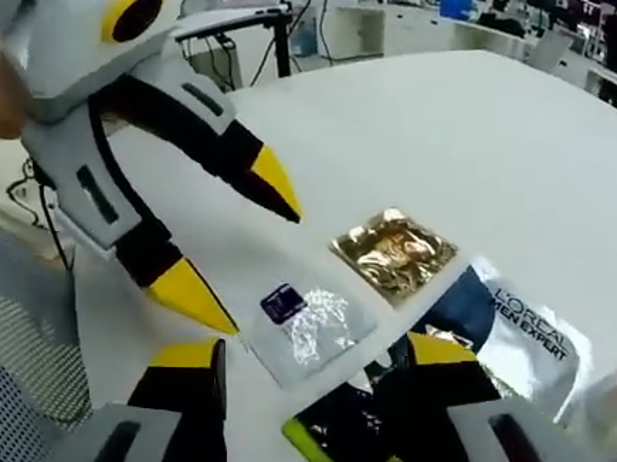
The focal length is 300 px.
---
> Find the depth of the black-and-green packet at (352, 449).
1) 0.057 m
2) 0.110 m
2
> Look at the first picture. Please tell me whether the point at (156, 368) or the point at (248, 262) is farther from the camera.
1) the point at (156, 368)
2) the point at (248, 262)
2
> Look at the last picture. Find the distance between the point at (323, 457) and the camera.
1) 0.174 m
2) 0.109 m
2
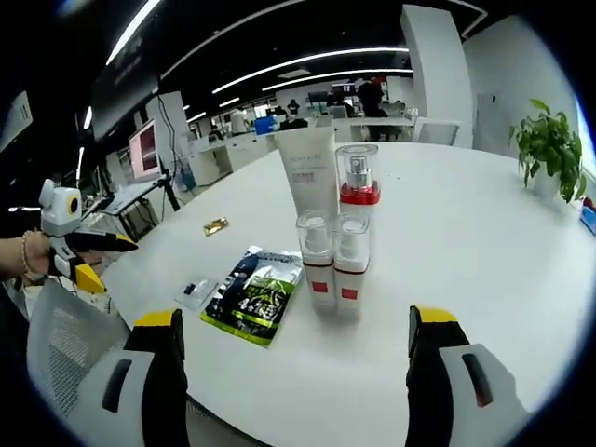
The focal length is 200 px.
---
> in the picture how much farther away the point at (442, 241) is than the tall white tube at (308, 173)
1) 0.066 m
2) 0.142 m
1
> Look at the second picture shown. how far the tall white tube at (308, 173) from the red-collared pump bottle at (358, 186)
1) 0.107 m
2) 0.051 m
2
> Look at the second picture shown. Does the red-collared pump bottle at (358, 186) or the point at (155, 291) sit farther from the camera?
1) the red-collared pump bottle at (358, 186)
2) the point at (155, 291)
2
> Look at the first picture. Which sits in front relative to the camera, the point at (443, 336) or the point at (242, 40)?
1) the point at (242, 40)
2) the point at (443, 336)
2
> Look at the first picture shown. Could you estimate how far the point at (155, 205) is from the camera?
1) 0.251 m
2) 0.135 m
1
